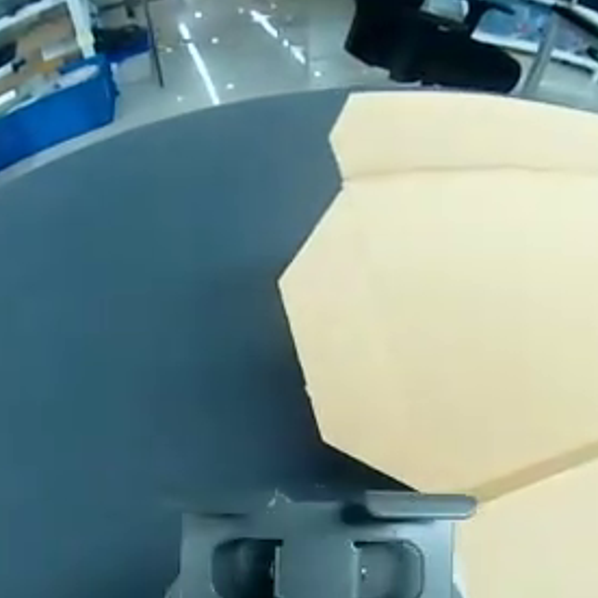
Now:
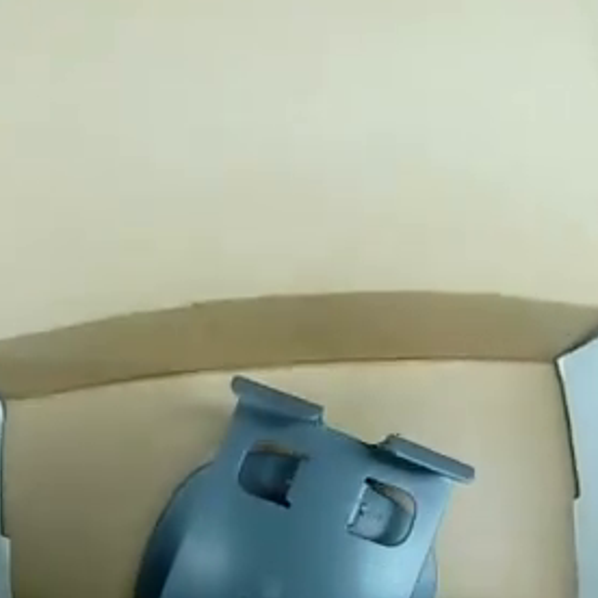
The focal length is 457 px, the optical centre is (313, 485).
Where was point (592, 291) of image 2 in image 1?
out of view
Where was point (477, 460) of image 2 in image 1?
out of view
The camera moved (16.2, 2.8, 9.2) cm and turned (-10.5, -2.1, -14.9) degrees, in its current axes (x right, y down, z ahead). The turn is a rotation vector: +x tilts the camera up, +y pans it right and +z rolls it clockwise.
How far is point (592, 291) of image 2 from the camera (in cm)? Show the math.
In image 1: out of view, so can't triangulate
Estimated depth ≈ 9.9 cm
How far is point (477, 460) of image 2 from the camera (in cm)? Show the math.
In image 1: out of view, so can't triangulate
Estimated depth ≈ 13.7 cm
